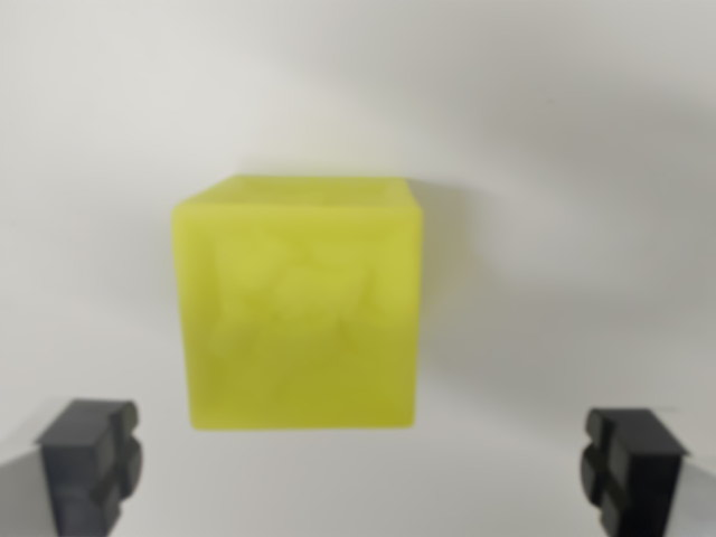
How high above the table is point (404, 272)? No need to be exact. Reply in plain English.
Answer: Relative to the table, the height of point (404, 272) is 50 mm.
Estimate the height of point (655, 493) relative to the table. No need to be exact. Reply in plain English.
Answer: Point (655, 493) is 94 mm above the table.
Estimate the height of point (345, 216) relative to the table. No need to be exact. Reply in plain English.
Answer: Measured up from the table, point (345, 216) is at 51 mm.
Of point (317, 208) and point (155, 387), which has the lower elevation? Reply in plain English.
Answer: The one that's lower is point (155, 387).
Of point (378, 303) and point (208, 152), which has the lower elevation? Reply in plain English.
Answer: Of point (378, 303) and point (208, 152), point (208, 152) is lower.
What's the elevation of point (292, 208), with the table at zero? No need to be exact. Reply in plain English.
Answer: Relative to the table, the height of point (292, 208) is 50 mm.
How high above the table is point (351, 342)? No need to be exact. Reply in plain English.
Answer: Measured up from the table, point (351, 342) is at 51 mm.
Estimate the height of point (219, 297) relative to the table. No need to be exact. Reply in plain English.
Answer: Measured up from the table, point (219, 297) is at 51 mm.
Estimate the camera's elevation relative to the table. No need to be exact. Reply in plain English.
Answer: The lens's height over the table is 172 mm.
